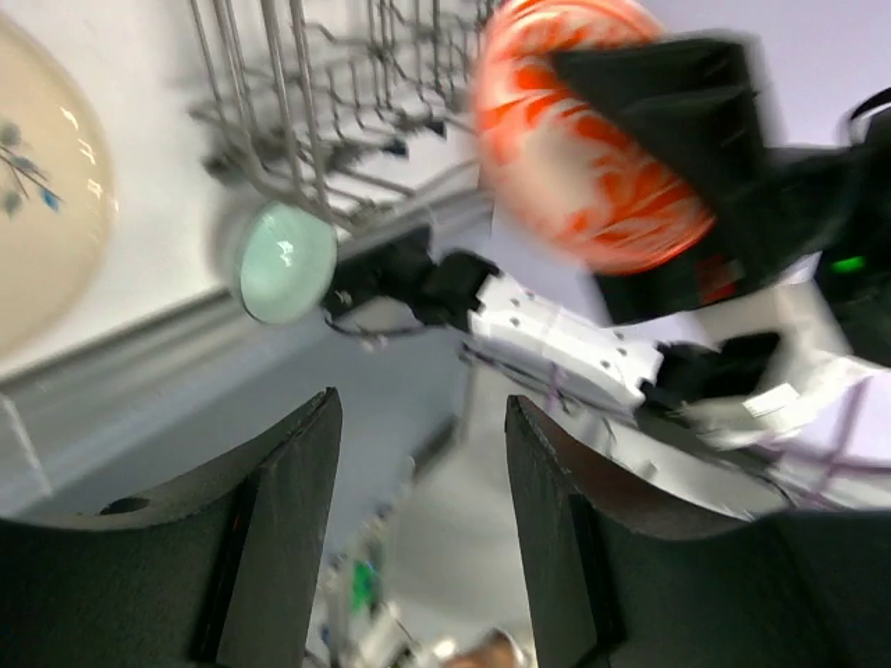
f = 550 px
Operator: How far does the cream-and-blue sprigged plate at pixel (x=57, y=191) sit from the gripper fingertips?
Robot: 31.3 cm
